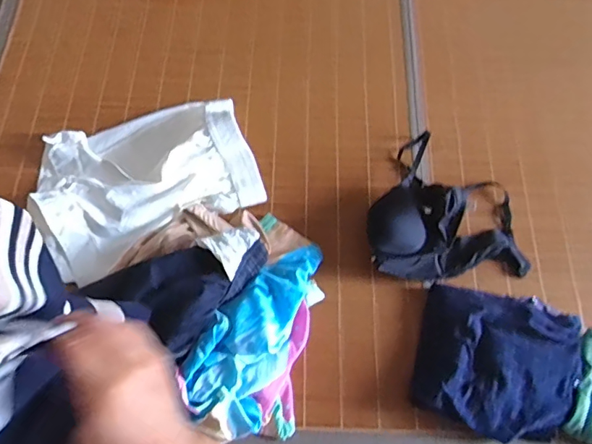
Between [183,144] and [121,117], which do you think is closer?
[183,144]

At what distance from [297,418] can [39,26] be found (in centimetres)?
95.5

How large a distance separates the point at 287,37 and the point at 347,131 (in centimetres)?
27.0

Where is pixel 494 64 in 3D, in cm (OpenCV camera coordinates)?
(43.6, -34.5, 106.0)

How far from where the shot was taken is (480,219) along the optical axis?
912 mm

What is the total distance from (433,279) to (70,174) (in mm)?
692

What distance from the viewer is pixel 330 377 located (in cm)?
80.3

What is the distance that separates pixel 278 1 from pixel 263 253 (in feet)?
2.076

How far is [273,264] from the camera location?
32.97 inches

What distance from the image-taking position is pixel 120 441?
0.974 ft

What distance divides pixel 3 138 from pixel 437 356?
2.961 ft

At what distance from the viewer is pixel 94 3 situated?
107.0 centimetres

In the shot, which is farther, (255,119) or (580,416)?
(255,119)

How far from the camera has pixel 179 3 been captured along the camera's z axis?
3.582 ft

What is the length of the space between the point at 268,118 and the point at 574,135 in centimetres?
63.1

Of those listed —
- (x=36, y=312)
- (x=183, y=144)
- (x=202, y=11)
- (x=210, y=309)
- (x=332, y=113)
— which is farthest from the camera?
(x=202, y=11)

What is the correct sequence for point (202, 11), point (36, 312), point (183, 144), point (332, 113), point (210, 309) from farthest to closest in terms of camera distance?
1. point (202, 11)
2. point (332, 113)
3. point (183, 144)
4. point (210, 309)
5. point (36, 312)

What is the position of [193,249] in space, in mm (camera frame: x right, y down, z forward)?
(-162, 44, 767)

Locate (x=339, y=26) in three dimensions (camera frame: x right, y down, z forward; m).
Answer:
(0.095, -0.434, 1.072)

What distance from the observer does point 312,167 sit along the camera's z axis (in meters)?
0.938

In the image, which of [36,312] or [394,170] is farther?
[394,170]

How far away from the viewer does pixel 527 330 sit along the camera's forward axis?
2.569 feet

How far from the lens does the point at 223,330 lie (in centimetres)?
74.4
